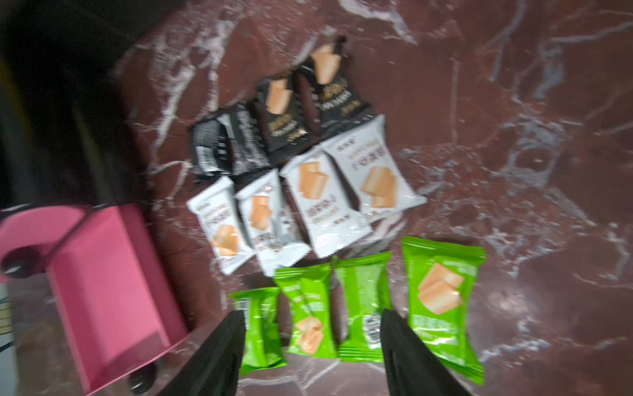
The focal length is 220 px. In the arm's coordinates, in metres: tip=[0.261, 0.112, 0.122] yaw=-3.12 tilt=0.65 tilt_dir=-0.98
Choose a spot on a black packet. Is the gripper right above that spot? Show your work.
Black packet: pixel (346, 112)
Spot straight below the gripper: (355, 271)
Error right in the picture: about -0.005 m
Error up in the picture: about 0.121 m
Picture right, in the arm's axes = (cos(yaw), sin(yaw)) = (cos(-3.12), sin(-3.12)) = (-1.000, -0.022)
Picture up, in the arm's axes = (-sin(yaw), cos(yaw)) = (0.022, -1.000)
Move = error right * picture right + error up * picture up = -0.005 * (-1.000, -0.022) + 0.121 * (0.022, -1.000) = (0.008, -0.121) m
Goal = tip + move = (0.261, 0.112) + (0.008, -0.121) = (0.269, -0.009) m
Length of the move = sqrt(0.008^2 + (-0.121)^2) = 0.121 m
Lined up (within 0.02 m)? 0.121 >= 0.02, so no
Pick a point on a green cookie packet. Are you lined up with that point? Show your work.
Green cookie packet: pixel (304, 283)
Spot straight below the gripper: (355, 271)
Error right in the picture: about -0.045 m
Error up in the picture: about -0.015 m
Picture right, in the arm's axes = (cos(yaw), sin(yaw)) = (cos(-3.12), sin(-3.12)) = (-1.000, -0.022)
Picture up, in the arm's axes = (-sin(yaw), cos(yaw)) = (0.022, -1.000)
Move = error right * picture right + error up * picture up = -0.045 * (-1.000, -0.022) + (-0.015) * (0.022, -1.000) = (0.045, 0.016) m
Goal = tip + move = (0.261, 0.112) + (0.045, 0.016) = (0.306, 0.128) m
Length of the move = sqrt(0.045^2 + 0.016^2) = 0.048 m
Lined up (within 0.02 m)? 0.048 >= 0.02, so no
